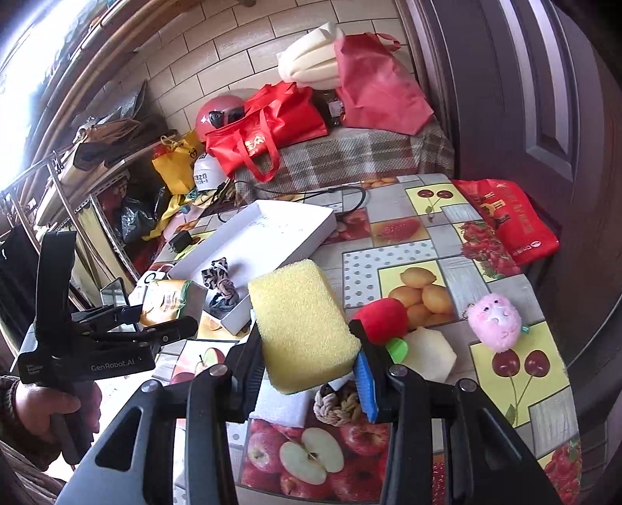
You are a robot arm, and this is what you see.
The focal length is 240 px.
[request] Rotate this picture by 180°. Which side is the yellow sponge on relative to the pink plush pig, right or left?
[reply] right
[request] If the pink plush pig rolls and bumps the red plush apple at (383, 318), does the red plush apple get pushed left or right as the camera sees it?
[reply] left
